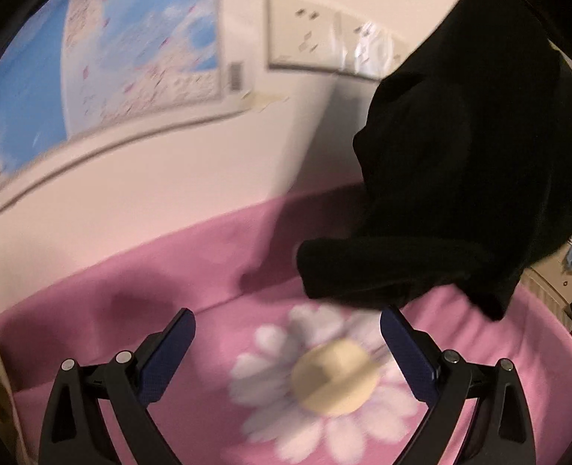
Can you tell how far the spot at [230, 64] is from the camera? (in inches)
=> 5.6
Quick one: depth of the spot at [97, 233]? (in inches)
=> 5.7
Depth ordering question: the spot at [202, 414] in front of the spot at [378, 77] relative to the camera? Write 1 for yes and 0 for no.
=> 1
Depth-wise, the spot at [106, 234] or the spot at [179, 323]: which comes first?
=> spot at [179, 323]
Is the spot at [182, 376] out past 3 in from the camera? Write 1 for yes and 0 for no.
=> 1
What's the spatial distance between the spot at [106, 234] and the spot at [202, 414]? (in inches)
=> 6.3
